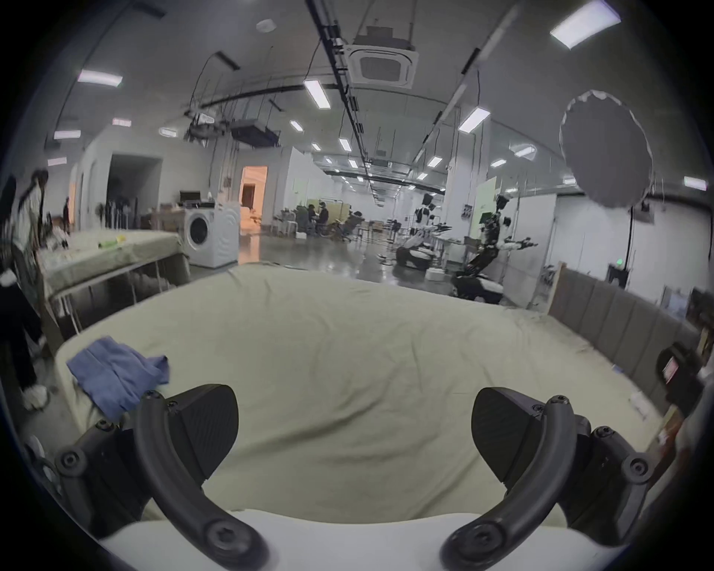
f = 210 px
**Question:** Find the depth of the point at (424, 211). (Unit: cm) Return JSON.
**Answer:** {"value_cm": 387.0}

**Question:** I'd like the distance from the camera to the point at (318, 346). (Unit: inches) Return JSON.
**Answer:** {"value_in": 19.3}

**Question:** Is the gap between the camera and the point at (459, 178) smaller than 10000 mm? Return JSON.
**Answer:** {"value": true}

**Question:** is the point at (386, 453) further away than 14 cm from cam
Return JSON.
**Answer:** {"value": true}

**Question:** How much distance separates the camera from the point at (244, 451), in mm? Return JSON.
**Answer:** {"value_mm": 204}

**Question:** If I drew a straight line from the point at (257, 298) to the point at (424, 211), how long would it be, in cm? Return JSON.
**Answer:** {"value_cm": 390.9}

